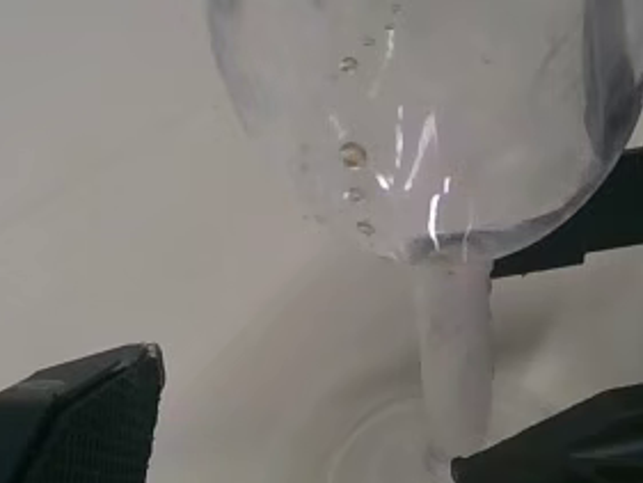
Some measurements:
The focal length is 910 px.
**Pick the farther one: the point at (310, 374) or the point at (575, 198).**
the point at (310, 374)

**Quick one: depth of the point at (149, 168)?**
353 millimeters

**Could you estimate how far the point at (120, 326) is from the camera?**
280 millimeters

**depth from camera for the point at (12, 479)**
69 millimeters

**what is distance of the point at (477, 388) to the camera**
195 millimeters

